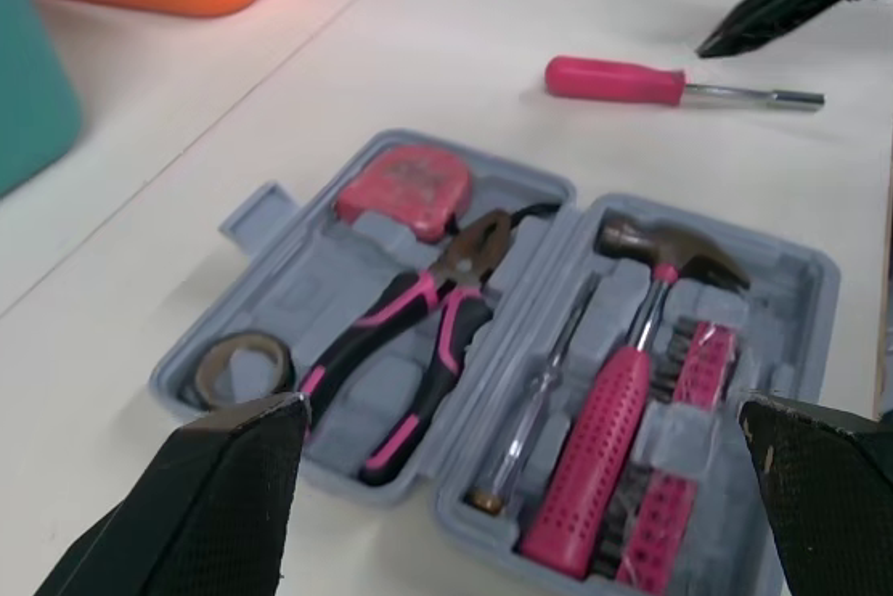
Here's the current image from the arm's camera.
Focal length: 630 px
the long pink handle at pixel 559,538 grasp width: 2 centimetres
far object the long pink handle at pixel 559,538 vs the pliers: The pliers
